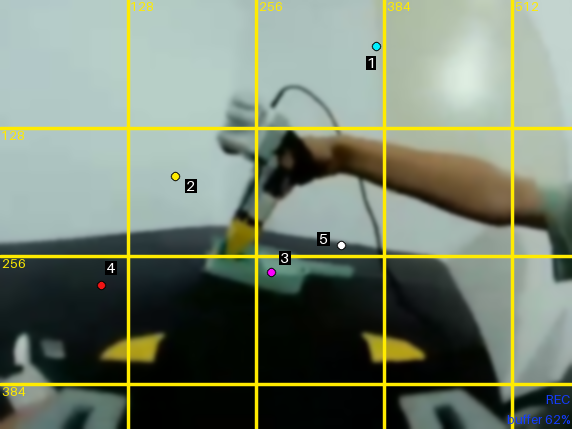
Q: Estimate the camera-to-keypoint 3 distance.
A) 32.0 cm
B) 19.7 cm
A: A
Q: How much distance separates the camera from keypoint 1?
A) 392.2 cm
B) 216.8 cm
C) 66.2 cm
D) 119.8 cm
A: C
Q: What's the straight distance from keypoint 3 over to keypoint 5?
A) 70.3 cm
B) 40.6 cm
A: B
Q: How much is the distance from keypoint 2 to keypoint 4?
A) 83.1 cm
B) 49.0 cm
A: B
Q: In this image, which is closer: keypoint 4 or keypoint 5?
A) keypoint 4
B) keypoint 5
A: A
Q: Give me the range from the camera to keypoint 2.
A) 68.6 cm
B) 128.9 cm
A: A
